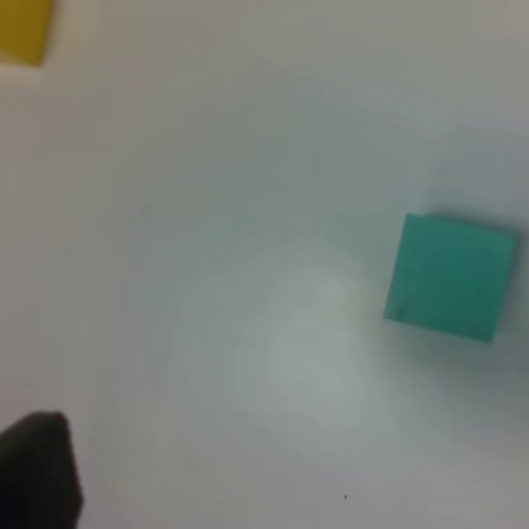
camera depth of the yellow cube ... 31.3 cm.
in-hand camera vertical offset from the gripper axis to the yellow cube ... Up: 5.4 cm.
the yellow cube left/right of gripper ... Left.
